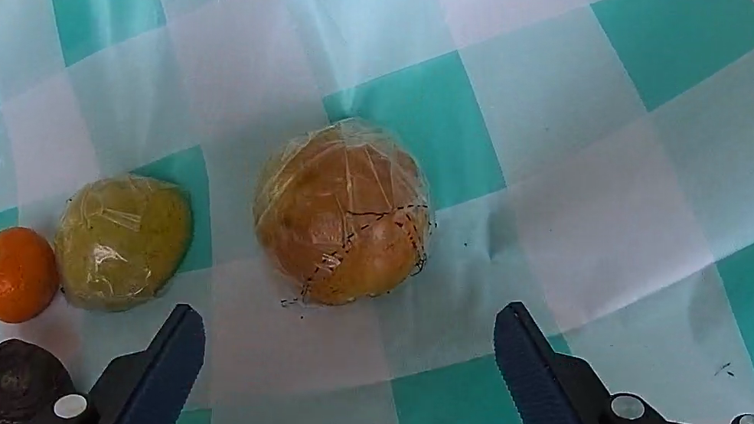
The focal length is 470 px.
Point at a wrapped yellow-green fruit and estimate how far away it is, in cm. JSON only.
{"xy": [123, 245], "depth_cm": 15.8}
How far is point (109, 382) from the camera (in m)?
0.076
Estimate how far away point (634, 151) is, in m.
0.128
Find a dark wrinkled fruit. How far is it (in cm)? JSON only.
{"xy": [20, 385], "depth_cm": 11.8}
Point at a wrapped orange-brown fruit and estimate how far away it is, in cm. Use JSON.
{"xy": [344, 213], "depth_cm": 13.9}
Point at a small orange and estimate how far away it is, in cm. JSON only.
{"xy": [14, 275], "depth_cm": 15.0}
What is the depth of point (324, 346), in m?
0.144
